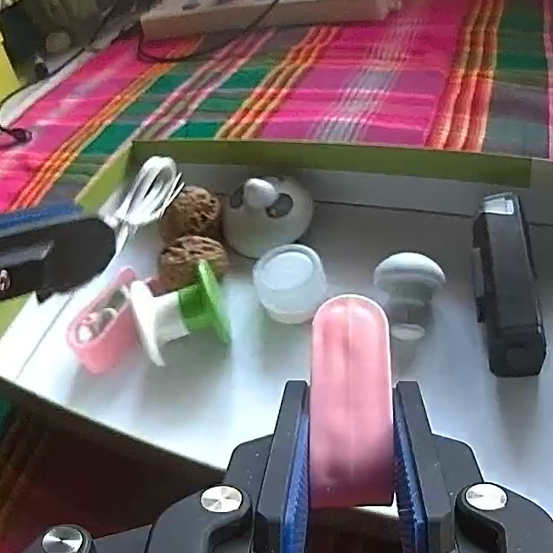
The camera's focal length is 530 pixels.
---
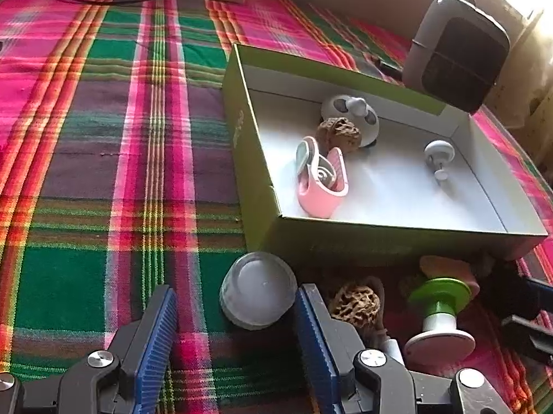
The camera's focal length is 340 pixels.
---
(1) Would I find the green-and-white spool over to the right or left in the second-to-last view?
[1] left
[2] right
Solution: [1] left
